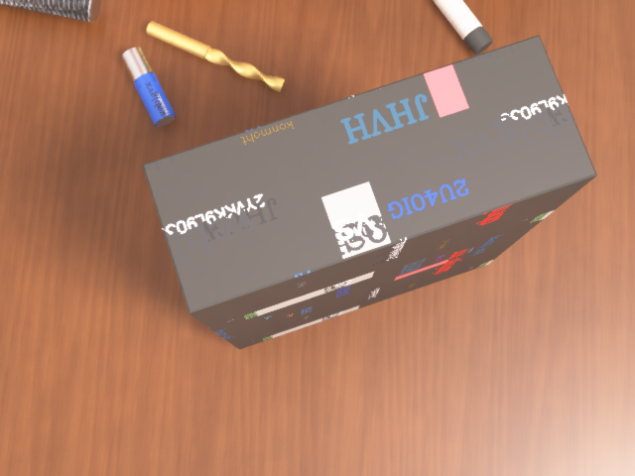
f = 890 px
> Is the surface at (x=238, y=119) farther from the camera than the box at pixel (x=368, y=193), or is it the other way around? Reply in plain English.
The surface at (x=238, y=119), by depth.
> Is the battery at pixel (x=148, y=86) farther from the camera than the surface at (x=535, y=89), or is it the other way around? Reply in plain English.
The battery at pixel (x=148, y=86), by depth.
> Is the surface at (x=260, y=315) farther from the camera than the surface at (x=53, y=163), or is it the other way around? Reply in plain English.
The surface at (x=53, y=163), by depth.
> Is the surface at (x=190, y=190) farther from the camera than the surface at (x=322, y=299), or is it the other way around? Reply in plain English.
The surface at (x=322, y=299), by depth.
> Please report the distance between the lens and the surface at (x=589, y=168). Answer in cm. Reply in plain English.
The camera is 33.0 centimetres from the surface at (x=589, y=168).
